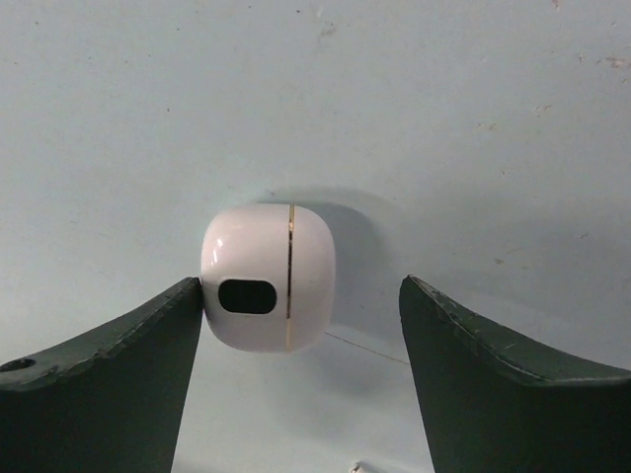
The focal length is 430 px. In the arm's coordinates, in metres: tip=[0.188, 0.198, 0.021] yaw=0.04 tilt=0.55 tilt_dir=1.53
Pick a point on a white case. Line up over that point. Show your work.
White case: pixel (265, 280)
Spot straight below the gripper: (300, 286)
Gap right in the image ≈ -0.011 m
Gap up in the image ≈ 0.009 m
Image right, in the arm's axes = (cos(yaw), sin(yaw)) = (cos(0.04), sin(0.04)) = (0.999, 0.040)
Image up, in the arm's axes = (-sin(yaw), cos(yaw)) = (-0.040, 0.999)
Move = gap right × image right + gap up × image up = -0.011 × (0.999, 0.040) + 0.009 × (-0.040, 0.999) = (-0.011, 0.009) m
Target = tip + move = (0.188, 0.198) + (-0.011, 0.009) = (0.177, 0.207) m
Length of the move = √((-0.011)² + 0.009²) = 0.014 m
Lined up before moving (within 0.02 m)? 0.014 < 0.02, so yes
